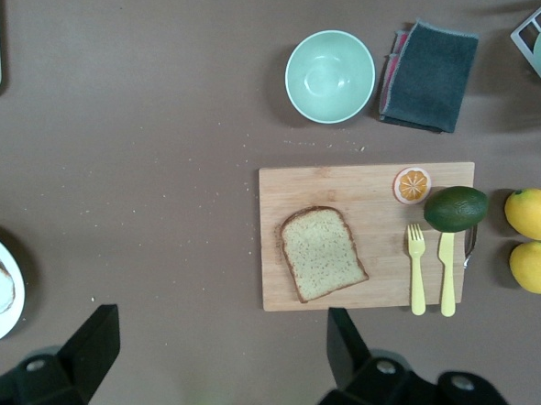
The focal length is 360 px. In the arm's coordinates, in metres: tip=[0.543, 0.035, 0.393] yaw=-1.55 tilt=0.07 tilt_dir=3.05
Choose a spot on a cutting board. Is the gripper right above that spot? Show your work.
Cutting board: pixel (358, 190)
Going straight down, the gripper lands at: (242, 179)
Error right in the picture ≈ 0.178 m
Error up in the picture ≈ -0.017 m
Picture right, in the arm's axes = (cos(yaw), sin(yaw)) = (cos(-1.55), sin(-1.55)) = (0.021, -1.000)
Picture up, in the arm's axes = (-sin(yaw), cos(yaw)) = (1.000, 0.021)
Move = error right · picture right + error up · picture up = 0.178 · (0.021, -1.000) + (-0.017) · (1.000, 0.021) = (-0.013, -0.178) m
Target = tip + move = (0.543, 0.035) + (-0.013, -0.178) = (0.530, -0.143) m
Distance to move = √((-0.013)² + (-0.178)²) = 0.178 m
Lined up (within 0.02 m)? 0.178 ≥ 0.02, so no
